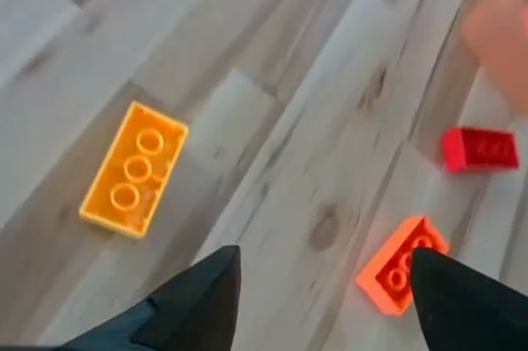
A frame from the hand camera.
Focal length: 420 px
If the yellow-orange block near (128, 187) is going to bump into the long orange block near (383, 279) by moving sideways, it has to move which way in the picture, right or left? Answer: right
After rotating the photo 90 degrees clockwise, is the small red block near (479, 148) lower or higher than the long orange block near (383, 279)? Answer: lower
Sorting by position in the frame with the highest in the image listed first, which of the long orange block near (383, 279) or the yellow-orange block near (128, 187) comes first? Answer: the yellow-orange block
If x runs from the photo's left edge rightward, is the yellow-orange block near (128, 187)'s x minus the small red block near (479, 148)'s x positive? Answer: no
